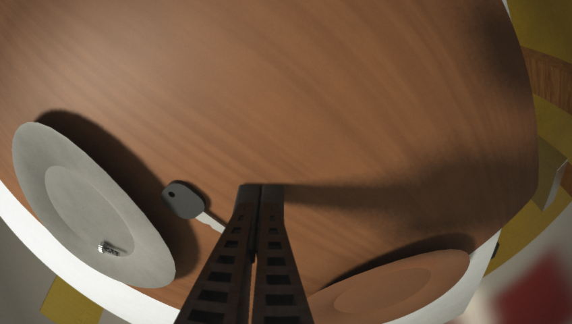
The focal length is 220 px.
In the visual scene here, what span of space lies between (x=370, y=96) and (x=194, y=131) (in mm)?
75

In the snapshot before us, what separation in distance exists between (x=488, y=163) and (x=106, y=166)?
0.760 feet

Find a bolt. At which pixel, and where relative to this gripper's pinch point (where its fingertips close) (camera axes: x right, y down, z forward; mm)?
[105, 248], offset (-137, 56, 25)

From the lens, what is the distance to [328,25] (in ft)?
0.22

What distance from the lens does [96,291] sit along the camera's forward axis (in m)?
0.25

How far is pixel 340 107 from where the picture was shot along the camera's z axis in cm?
8.5

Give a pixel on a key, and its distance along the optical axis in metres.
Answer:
(188,204), 0.109 metres

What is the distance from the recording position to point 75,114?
0.08 metres

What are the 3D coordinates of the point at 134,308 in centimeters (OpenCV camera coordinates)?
(-25.5, 24.6, 25.8)

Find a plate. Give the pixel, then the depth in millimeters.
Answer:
[88,209], 115 millimeters

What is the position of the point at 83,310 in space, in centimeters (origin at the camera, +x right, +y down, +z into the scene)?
(-115.6, 84.5, 68.6)

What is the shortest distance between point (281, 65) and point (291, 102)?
1.5cm

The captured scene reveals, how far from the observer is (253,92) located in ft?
0.27

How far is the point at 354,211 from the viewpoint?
0.12 meters

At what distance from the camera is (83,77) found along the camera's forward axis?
0.234 ft

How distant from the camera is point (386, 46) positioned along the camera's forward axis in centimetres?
7.1

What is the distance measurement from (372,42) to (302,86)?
0.03 meters
